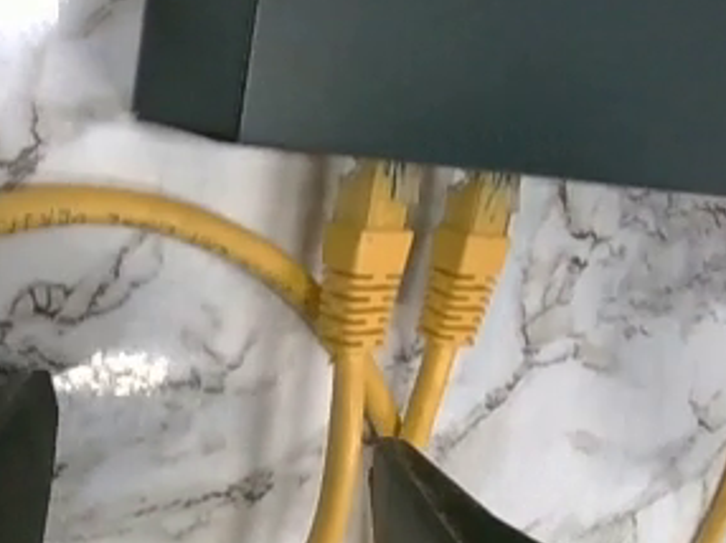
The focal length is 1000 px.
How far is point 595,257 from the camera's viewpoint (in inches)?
9.81

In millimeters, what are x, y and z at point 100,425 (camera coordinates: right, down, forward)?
(-43, 25, 157)

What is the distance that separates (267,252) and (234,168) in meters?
0.015

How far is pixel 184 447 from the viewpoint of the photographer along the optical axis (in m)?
0.171

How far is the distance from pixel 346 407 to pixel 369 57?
0.205 feet

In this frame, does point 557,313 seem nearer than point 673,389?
Yes

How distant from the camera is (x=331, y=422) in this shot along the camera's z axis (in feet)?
0.581

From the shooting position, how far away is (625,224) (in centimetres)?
25.5

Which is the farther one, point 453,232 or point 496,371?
point 496,371

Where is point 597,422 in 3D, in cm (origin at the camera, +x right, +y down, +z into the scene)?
(6.2, 4.1, 27.2)

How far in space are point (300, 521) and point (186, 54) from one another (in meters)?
0.102

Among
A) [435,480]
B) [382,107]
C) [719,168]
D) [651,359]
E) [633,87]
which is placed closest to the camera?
[435,480]

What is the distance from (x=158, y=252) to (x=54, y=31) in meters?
0.038

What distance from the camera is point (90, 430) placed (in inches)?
6.15

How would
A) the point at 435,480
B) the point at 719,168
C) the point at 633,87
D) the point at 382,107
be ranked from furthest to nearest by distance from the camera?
the point at 719,168
the point at 633,87
the point at 382,107
the point at 435,480

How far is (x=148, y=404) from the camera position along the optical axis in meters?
0.163

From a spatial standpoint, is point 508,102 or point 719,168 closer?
point 508,102

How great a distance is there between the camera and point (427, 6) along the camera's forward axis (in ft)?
0.490

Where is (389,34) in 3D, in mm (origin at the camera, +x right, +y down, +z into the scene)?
(3, -34, 145)

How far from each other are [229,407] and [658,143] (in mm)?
99

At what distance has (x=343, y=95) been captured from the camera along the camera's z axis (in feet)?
0.465

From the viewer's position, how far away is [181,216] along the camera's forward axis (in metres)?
0.154

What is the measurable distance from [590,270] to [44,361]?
146 mm
